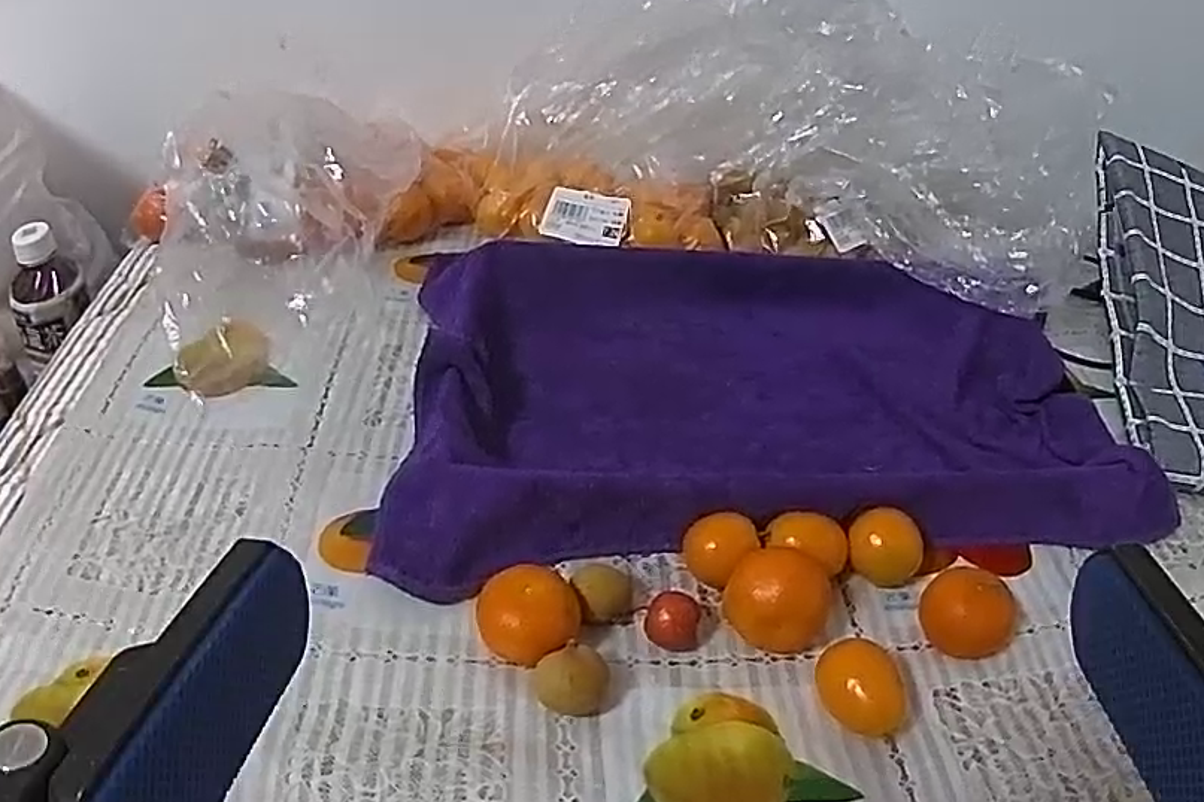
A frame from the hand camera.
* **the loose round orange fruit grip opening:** 4 centimetres
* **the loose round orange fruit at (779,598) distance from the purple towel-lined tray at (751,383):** 18 centimetres
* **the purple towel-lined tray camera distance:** 51 centimetres
